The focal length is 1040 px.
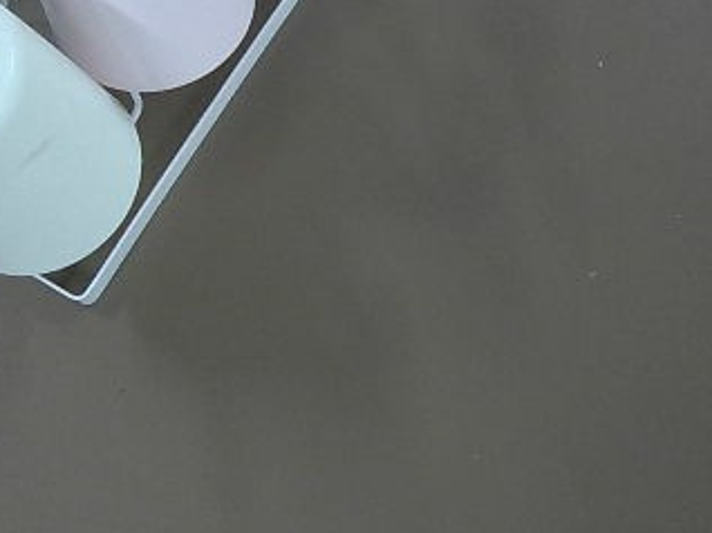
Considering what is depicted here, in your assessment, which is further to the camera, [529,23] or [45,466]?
[529,23]

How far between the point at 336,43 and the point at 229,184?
0.080 meters

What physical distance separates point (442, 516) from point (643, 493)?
0.083 m

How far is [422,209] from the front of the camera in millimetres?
450

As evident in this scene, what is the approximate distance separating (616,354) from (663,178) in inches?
3.18

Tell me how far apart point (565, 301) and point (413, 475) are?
0.319 ft

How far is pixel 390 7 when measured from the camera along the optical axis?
468 millimetres

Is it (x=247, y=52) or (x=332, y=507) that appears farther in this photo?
(x=247, y=52)

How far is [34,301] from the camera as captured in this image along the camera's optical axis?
44.9cm

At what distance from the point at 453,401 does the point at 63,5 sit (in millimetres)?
216

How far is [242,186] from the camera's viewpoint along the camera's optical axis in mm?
455

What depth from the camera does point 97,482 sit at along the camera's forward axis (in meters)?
0.433

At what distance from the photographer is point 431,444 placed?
0.431 meters

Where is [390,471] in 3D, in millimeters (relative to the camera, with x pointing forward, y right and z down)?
(429, 14, 84)

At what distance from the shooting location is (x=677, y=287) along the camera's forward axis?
43.9cm

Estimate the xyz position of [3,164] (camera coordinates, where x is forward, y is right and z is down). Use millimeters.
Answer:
(310, -104, -30)

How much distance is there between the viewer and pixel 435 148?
45.5 centimetres

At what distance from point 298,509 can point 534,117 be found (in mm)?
195

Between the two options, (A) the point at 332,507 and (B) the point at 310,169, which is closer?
(A) the point at 332,507

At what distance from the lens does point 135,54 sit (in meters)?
0.357

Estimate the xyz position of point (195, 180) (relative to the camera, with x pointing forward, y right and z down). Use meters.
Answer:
(0.456, -0.070, -0.038)
